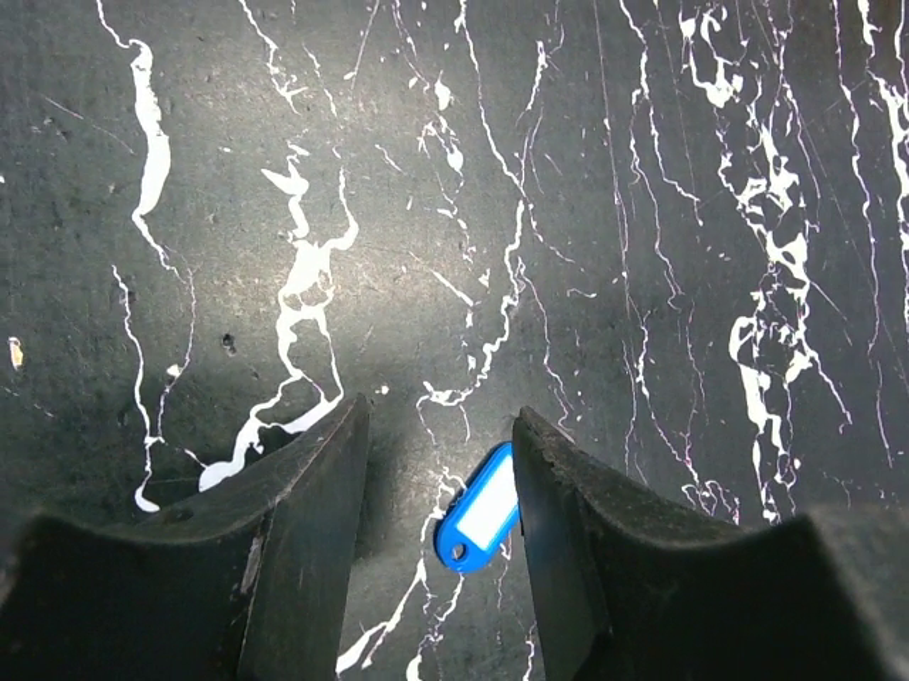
Give me the fingertip distance to the blue tag. Reply in plain English. Answer: Straight-line range from the fingertips to the blue tag: 5.6 cm.
